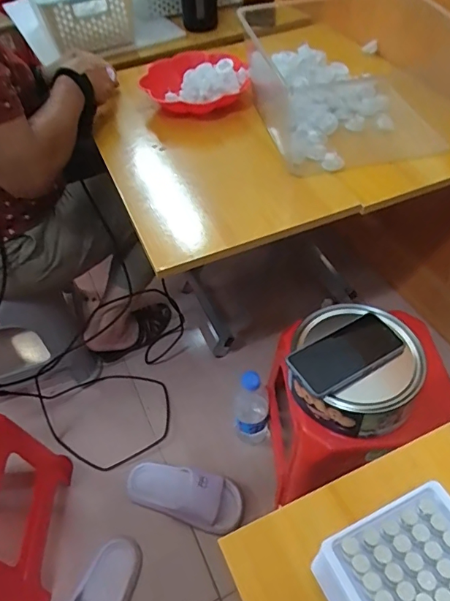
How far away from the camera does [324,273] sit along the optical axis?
1261mm

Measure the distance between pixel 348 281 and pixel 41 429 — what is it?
84.7 centimetres

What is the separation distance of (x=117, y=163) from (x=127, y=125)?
80mm

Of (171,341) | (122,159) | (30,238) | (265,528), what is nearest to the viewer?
(265,528)

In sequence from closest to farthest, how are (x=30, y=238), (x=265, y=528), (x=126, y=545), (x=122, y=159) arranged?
(x=265, y=528), (x=30, y=238), (x=126, y=545), (x=122, y=159)

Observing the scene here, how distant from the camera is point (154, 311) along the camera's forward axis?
1165mm

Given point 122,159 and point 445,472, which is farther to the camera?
point 122,159

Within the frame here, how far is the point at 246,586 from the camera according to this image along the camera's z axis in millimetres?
364

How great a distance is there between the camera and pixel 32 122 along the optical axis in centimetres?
68.6

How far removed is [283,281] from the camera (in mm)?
1269

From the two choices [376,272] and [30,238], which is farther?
[376,272]

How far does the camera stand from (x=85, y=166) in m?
0.848

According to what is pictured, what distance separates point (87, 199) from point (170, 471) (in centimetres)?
52.8

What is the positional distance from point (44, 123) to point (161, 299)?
0.517 m

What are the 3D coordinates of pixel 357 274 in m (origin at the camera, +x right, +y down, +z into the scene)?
(0.356, -0.070, 1.263)

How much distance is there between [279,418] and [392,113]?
60.0cm

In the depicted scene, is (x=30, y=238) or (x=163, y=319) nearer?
(x=30, y=238)

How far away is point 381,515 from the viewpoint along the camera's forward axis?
0.321 meters

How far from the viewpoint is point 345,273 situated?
1.260m

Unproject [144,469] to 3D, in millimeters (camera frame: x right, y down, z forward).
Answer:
(-152, 317, 887)

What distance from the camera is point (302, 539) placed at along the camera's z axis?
375 millimetres

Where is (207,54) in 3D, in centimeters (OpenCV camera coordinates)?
(-3.8, -52.7, 100.9)

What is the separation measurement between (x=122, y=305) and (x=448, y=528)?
754mm
